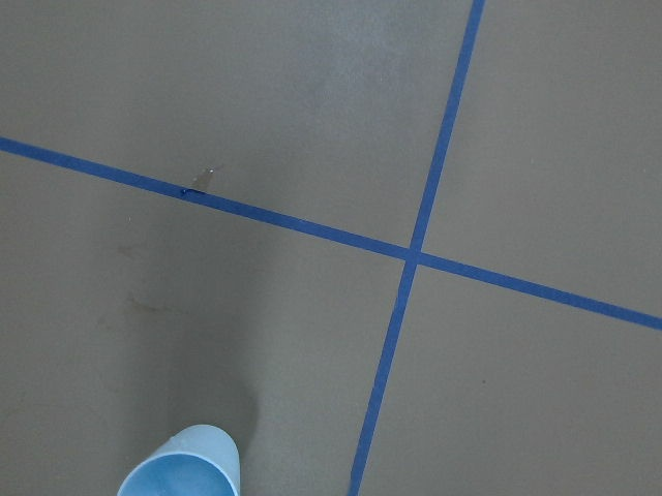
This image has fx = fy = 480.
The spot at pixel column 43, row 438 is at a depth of 37.0 centimetres.
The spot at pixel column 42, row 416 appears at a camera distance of 37.1 centimetres.
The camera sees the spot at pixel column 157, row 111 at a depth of 39.0 centimetres.
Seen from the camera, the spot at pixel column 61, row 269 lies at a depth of 37.7 centimetres.
